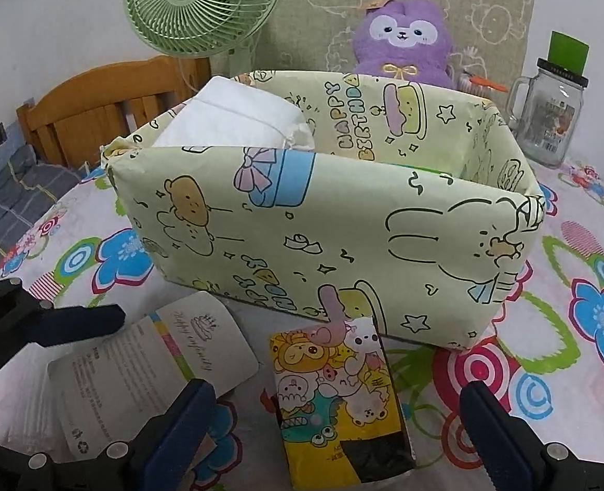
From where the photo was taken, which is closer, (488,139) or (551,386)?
(551,386)

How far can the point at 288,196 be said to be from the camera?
0.112 metres

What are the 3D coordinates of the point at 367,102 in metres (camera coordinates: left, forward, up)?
(-0.046, 0.224, 0.110)

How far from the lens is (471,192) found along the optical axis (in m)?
0.091

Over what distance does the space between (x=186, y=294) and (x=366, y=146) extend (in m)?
0.172

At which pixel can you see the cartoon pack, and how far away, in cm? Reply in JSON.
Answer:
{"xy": [341, 402], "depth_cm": 11.5}

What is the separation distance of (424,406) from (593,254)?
23.2cm

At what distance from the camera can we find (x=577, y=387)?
120 millimetres

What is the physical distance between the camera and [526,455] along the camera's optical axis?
0.174 ft

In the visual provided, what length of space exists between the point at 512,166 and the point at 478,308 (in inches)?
2.58

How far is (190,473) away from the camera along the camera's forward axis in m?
0.113

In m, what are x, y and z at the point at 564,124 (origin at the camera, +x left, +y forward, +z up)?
(-0.319, 0.282, 0.171)

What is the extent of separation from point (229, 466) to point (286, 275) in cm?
9.3

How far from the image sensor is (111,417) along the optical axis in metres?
0.112

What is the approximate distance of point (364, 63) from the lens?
14.94 inches

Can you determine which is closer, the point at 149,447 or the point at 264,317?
the point at 149,447

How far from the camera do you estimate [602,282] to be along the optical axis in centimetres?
17.8

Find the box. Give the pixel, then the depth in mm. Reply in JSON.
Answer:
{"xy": [329, 236], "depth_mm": 122}

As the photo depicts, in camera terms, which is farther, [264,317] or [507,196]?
[264,317]
